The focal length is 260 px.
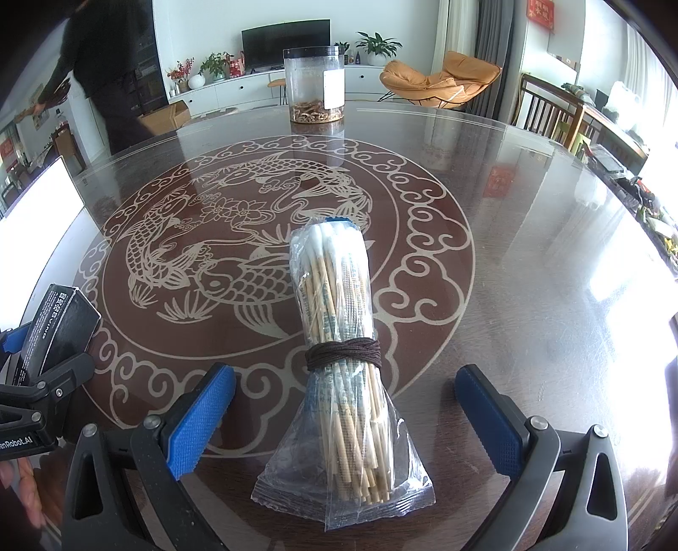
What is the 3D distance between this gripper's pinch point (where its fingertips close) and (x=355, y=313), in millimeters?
39

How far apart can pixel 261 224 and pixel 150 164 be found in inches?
11.58

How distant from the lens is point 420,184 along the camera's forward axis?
210 millimetres

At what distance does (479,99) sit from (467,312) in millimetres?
2530

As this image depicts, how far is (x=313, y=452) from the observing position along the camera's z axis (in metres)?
0.076

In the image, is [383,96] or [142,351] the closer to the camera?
[142,351]

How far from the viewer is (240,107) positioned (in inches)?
81.88

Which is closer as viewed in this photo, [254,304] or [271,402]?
[271,402]

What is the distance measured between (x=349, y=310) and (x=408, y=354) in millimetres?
41

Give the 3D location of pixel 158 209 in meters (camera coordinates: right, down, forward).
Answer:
(-0.181, -0.080, 0.201)

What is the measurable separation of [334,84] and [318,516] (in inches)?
16.49

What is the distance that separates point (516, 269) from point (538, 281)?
20 millimetres

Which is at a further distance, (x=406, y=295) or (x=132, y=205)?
(x=132, y=205)

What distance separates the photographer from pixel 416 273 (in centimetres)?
15.0

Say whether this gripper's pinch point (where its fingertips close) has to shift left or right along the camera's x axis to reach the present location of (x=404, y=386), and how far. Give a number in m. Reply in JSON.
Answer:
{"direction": "right", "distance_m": 0.027}

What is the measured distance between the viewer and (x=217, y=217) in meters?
0.185

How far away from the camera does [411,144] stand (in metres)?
0.267

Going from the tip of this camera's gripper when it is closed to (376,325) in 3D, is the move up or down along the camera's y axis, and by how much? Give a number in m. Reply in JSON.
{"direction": "up", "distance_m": 0.019}

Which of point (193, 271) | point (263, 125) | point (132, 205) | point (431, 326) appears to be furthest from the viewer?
point (263, 125)

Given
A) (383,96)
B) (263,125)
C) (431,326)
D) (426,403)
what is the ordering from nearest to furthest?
(426,403)
(431,326)
(263,125)
(383,96)

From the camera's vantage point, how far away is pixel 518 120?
4.856 feet

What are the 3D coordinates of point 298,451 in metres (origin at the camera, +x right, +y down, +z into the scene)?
(-0.015, 0.056, 0.078)

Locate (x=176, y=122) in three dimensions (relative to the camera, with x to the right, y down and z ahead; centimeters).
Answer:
(-167.0, -169.3, 180.8)

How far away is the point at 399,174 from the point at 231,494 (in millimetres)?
260

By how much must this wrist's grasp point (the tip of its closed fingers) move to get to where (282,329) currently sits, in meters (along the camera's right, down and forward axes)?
(-0.032, -0.017, 0.000)

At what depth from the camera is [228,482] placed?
0.083 m

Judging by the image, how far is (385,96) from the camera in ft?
6.596
